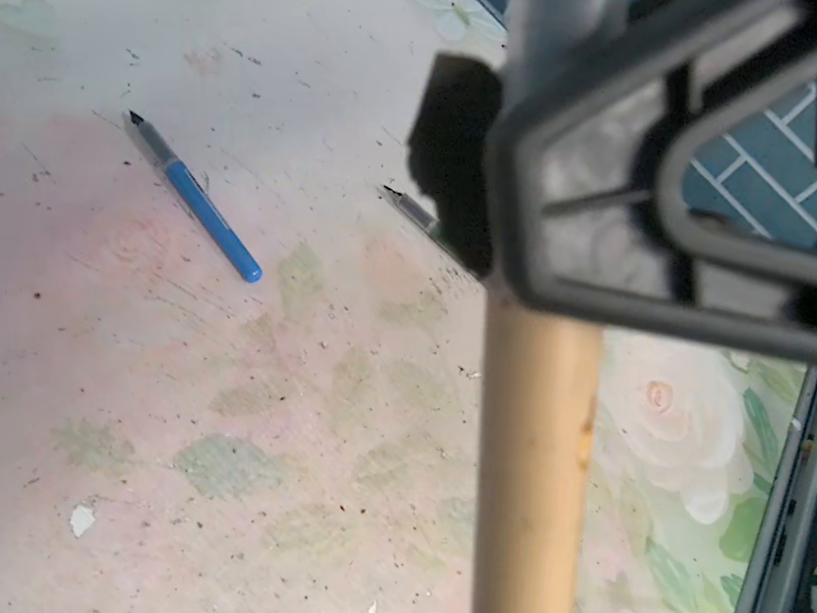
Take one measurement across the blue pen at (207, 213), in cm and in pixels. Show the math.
True size ≈ 12.4 cm
Opposite edges: (133, 111), (256, 281)
Size in pixels = √((256 − 133)² + (281 − 111)²) = 210 px
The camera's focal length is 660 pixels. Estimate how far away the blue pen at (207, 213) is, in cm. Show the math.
Depth = focal length × true size / size in pixels = 660 × 12.4 / 210 = 39.0 cm
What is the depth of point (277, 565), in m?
0.31
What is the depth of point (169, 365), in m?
0.34
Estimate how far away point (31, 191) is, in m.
0.35
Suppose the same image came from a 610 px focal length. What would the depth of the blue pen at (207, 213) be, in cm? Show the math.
Depth = focal length × true size / size in pixels = 610 × 12.4 / 210 = 36.0 cm
